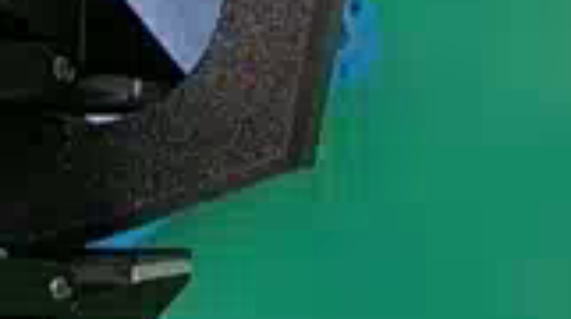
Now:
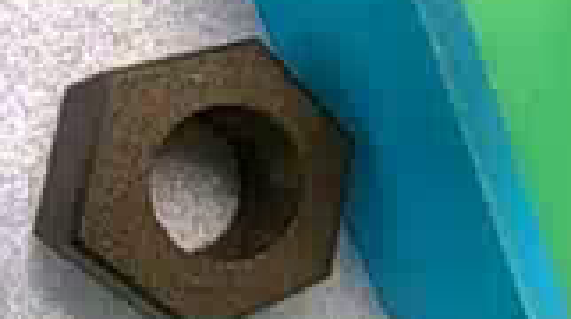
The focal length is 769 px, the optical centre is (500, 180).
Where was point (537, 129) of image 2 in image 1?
out of view
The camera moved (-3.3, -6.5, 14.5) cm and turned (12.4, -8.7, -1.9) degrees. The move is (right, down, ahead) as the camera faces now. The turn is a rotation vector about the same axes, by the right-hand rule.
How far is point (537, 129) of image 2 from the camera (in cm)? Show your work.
Same point in image 1: out of view, so can't triangulate
Depth by eye ≈ 41.5 cm
